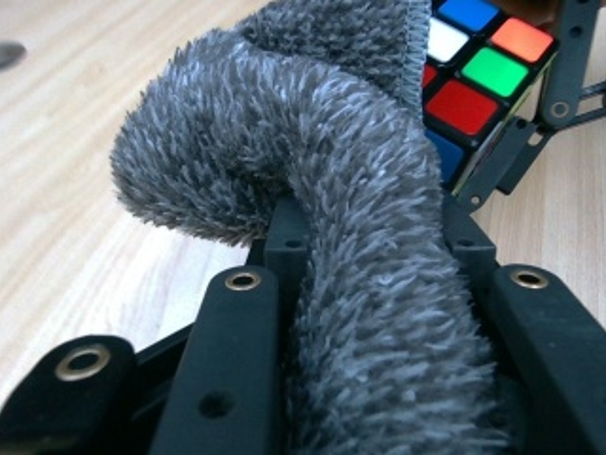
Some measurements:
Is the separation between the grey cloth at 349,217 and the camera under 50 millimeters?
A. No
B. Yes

A

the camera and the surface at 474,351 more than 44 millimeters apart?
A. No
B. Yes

B

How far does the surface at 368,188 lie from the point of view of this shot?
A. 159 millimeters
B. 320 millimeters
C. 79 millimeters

C

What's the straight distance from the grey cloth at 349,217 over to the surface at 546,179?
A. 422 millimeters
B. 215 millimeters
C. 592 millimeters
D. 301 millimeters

B

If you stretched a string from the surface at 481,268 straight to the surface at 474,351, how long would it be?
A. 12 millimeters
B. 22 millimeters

B

